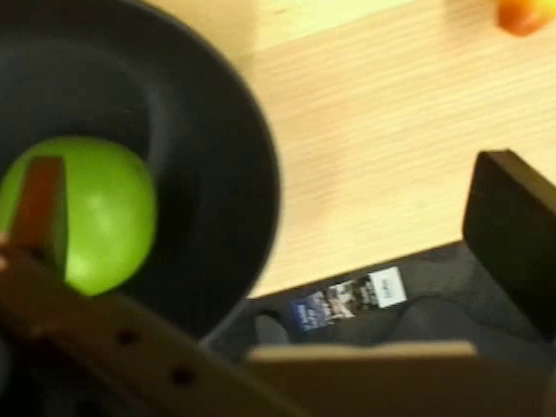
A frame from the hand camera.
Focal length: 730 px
what is the distance from camera to pixel (434, 221) minus the distance to pixel (342, 354)
[millimetres] Tell me briefly.

255 millimetres farther.

Find the distance between pixel (286, 236) and the camera. [millimetres] Answer in a sentence.

Pixel (286, 236) sits about 347 millimetres away.

I want to know how far pixel (43, 212) is from the camera. [millimetres] Answer in a sentence.

The depth is 127 millimetres.

Along the viewing direction, how far away is pixel (554, 167)? [millimetres] Answer in a sentence.

I'd say 351 millimetres.

Which one's further back, pixel (504, 415) or pixel (397, 329)? Answer in a sentence.

Pixel (397, 329) is further.

